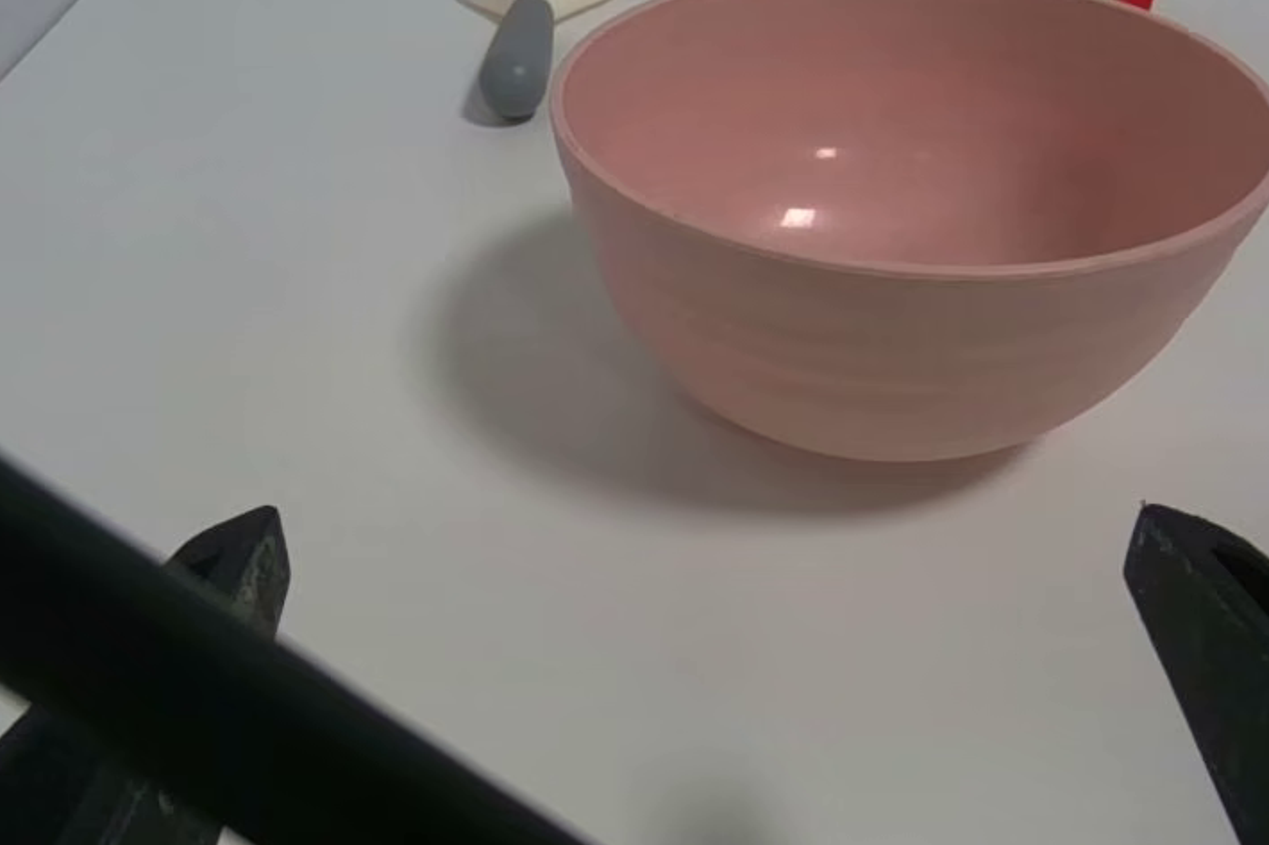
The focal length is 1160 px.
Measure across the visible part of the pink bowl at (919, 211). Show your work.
Physical size: about 12.5 cm
Opposite edges: (576, 215), (1260, 215)
Size in the image = 1260 - 576 = 684 px
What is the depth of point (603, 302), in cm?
32.1
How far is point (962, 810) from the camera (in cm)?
20.2
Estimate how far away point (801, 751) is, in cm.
21.2
